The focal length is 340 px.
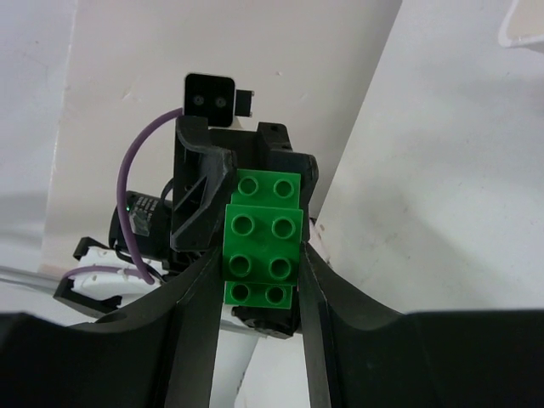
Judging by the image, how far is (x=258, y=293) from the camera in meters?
0.140

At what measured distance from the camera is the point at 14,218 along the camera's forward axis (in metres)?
0.725

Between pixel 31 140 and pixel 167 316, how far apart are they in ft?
2.561

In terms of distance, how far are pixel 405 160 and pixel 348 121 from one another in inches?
11.94

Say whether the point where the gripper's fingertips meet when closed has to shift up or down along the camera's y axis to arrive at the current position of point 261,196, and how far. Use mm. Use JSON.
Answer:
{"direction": "up", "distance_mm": 23}

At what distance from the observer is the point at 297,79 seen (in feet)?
2.233

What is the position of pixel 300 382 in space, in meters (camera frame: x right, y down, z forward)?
(0.045, 0.294, 0.559)

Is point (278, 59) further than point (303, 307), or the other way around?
point (278, 59)

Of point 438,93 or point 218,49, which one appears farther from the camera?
point 218,49

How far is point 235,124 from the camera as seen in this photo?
0.294m

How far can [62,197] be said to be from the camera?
2.258 ft

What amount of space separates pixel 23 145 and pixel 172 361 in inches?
31.31

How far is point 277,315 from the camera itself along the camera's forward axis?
0.443 m

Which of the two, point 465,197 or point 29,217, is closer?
point 465,197

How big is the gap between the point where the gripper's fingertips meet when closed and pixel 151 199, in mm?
189

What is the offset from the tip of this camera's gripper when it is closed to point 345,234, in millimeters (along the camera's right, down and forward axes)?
(126, 27, 414)

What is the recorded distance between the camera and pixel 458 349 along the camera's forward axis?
0.031m

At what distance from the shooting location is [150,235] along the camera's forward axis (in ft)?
0.962

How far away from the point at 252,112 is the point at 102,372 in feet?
2.222

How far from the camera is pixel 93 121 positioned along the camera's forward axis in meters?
0.649

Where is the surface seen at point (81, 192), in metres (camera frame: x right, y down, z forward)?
(-0.399, -0.029, 0.690)

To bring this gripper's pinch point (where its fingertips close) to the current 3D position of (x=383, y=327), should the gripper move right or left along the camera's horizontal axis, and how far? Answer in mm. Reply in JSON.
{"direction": "right", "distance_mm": 19}

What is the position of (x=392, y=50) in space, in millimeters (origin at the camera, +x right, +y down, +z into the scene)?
(205, -269, 575)

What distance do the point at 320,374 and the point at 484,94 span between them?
35.8cm

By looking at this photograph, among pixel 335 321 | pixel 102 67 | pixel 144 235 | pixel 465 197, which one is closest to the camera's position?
pixel 335 321

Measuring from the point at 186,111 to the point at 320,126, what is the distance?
0.485 metres

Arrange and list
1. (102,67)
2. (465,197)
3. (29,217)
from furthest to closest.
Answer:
(29,217) → (102,67) → (465,197)
